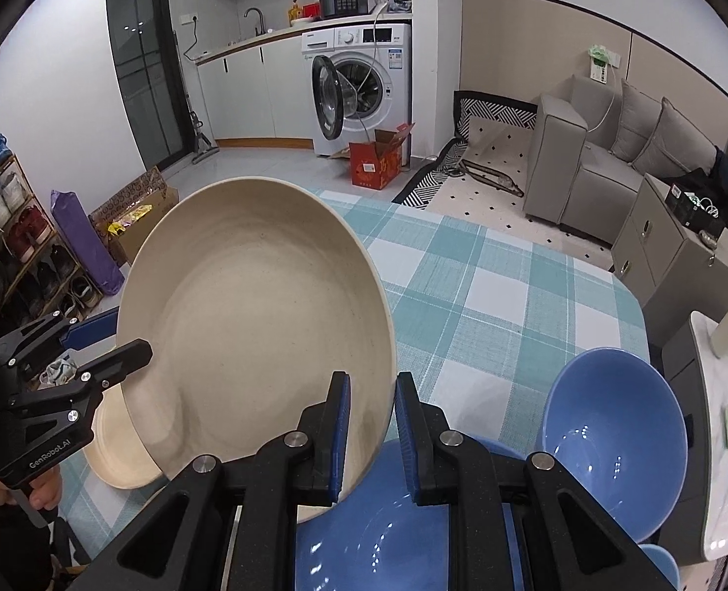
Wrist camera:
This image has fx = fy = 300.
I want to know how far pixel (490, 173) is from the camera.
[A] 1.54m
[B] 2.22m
A

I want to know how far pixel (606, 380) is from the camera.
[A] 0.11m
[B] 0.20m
B

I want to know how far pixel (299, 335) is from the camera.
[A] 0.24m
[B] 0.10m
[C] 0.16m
C

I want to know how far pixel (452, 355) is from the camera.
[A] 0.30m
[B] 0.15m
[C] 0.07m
A

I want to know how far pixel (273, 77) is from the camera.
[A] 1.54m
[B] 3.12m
A

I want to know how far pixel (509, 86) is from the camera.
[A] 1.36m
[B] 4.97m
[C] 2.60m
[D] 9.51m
A

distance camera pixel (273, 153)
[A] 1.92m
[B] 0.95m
A

